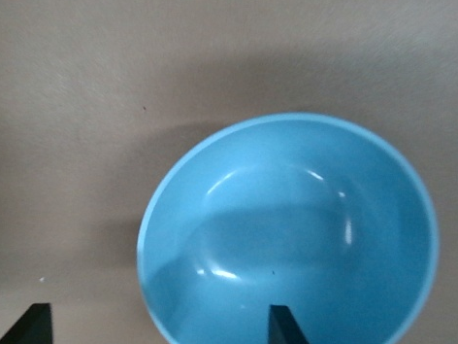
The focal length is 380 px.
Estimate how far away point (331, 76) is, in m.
0.202
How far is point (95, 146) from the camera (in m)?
0.212
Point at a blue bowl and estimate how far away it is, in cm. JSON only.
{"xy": [298, 211], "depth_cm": 21.4}
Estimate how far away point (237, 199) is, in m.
0.212
